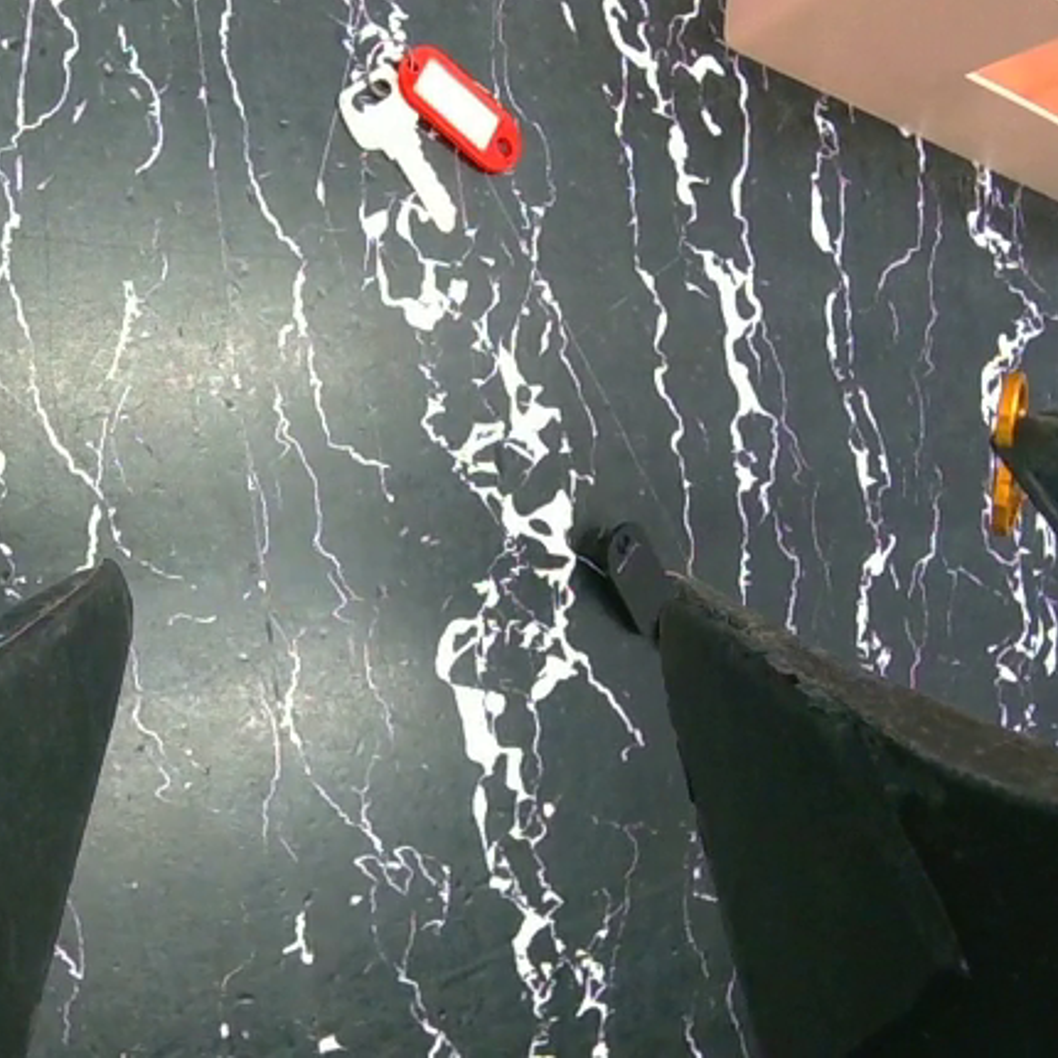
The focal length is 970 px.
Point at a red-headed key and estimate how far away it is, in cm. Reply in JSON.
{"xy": [449, 99], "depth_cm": 30.3}
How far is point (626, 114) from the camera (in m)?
0.34
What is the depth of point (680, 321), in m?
0.35
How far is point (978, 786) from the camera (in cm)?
6.8
